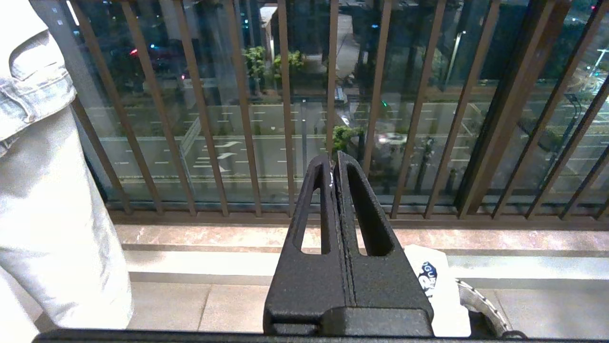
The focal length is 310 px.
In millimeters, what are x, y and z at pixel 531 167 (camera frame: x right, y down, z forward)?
(783, -22, 1048)

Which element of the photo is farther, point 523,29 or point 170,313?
point 170,313

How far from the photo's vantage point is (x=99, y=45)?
824 millimetres

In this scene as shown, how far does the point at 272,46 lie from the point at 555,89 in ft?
2.626

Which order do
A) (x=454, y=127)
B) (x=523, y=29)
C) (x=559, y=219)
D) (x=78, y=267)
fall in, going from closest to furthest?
(x=78, y=267) < (x=523, y=29) < (x=454, y=127) < (x=559, y=219)

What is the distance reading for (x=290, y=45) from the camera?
2.641 feet

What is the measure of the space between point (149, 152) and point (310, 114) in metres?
0.571

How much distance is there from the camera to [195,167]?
1085 mm

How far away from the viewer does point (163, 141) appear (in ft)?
3.335

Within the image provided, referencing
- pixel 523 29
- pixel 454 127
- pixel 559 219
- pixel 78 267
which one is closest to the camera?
pixel 78 267

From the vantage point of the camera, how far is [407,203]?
1187 mm

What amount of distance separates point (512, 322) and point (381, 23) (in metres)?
1.204

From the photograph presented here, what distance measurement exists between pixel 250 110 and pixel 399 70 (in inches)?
17.40

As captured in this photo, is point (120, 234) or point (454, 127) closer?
point (454, 127)

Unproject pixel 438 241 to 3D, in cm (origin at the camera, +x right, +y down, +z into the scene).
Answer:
(50.1, 25.3, 114.3)

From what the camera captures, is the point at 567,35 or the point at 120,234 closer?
the point at 567,35

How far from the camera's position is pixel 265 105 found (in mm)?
920

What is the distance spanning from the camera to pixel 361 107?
0.917 metres

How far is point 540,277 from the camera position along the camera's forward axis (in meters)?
1.233

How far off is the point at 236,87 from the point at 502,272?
1240mm

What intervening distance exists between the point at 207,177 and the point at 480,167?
94.4 centimetres

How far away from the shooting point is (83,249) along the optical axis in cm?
62.7

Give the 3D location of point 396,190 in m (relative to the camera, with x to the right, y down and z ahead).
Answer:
(0.330, 0.058, 1.099)
